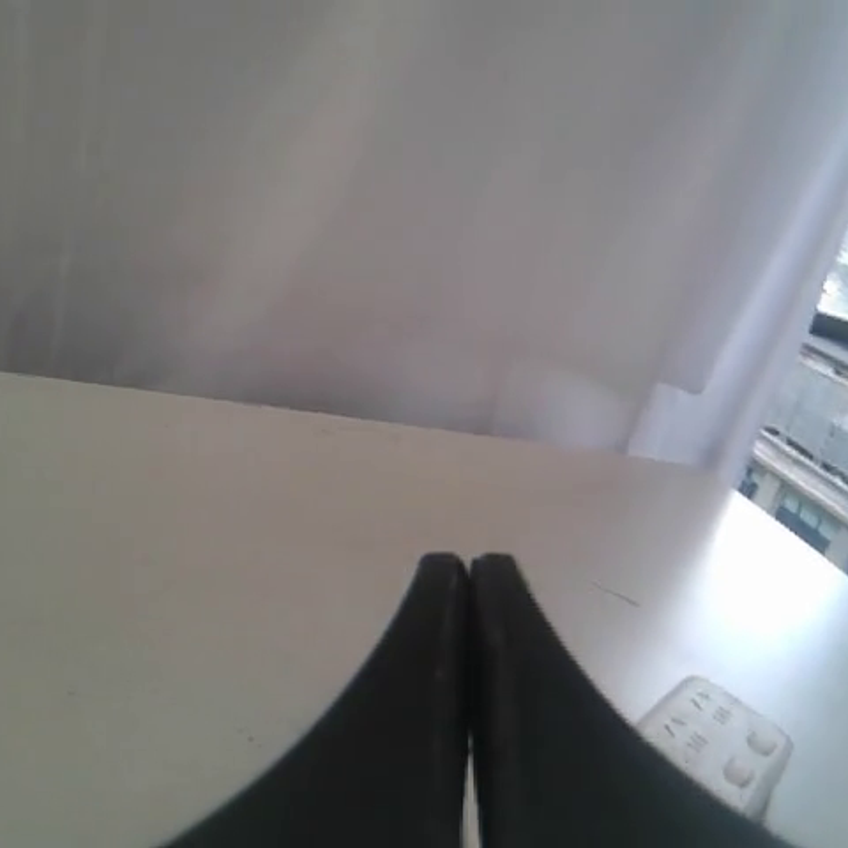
teleop check: sideways distance from claw to the power strip at [716, 744]?
Answer:
right by 12.9 cm
As seen by the hand camera, should the hand move up or down to line up on the power strip at [716, 744]?
Answer:
down
Would the gripper still be short of the power strip at [716, 744] after advancing 10 cm in the direction it points?
Answer:
yes
